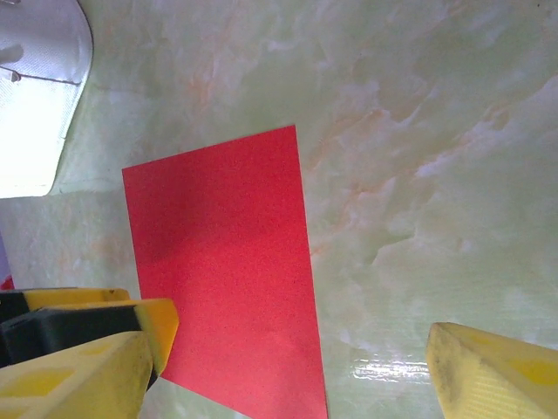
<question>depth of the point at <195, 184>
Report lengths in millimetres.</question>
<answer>249</answer>
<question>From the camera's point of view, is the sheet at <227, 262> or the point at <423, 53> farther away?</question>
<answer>sheet at <227, 262></answer>
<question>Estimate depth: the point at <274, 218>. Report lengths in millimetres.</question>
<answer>208</answer>
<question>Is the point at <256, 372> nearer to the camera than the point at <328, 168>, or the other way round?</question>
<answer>point at <328, 168></answer>
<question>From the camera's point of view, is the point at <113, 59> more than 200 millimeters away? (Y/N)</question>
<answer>Y.</answer>
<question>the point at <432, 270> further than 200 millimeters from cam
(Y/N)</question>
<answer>N.</answer>
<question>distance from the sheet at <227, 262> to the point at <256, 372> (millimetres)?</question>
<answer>79</answer>
